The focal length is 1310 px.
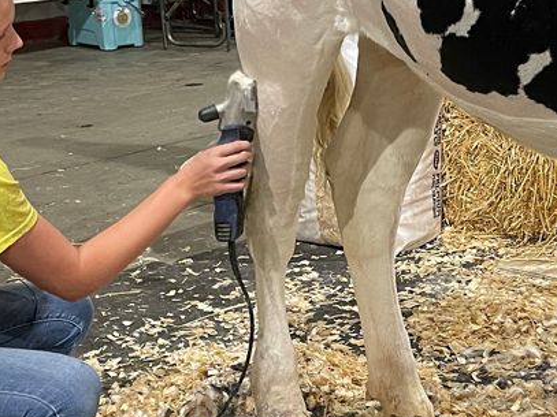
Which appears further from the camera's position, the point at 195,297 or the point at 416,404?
the point at 195,297

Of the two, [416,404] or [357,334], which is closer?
[416,404]

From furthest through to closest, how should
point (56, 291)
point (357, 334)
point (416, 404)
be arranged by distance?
point (357, 334), point (416, 404), point (56, 291)

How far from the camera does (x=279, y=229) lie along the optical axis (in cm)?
312

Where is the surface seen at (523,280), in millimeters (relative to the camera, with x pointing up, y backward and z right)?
(-241, -4275, 808)

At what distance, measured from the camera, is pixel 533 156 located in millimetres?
4741

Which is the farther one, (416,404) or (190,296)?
(190,296)

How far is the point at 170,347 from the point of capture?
13.0 ft

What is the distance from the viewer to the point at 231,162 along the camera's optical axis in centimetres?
267

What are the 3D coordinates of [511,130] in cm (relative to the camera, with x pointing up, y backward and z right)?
(14, -239, 43)

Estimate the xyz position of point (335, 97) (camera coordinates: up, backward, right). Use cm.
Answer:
(28, -329, 15)

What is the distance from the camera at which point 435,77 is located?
2439 mm

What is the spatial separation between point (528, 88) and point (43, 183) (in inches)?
168

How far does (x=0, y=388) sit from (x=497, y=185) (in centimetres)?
268

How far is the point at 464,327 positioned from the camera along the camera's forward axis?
3.85 meters

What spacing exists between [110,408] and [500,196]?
75.2 inches

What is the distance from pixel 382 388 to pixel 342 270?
1.38 metres

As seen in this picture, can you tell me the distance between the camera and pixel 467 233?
4891mm

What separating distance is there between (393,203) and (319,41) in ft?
1.66

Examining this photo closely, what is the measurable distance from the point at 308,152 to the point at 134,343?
1.21 m

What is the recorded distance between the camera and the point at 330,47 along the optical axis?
112 inches

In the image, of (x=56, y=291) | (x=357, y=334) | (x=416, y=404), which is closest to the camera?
(x=56, y=291)

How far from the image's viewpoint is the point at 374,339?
10.5 feet
